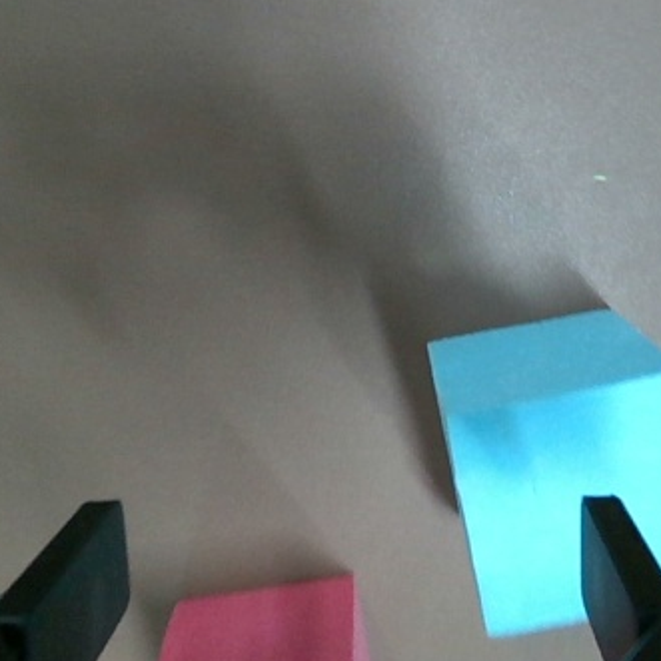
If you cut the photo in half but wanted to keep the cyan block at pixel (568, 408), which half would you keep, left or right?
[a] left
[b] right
[b] right
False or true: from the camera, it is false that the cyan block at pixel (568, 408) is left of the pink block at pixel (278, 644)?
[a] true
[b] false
[a] true
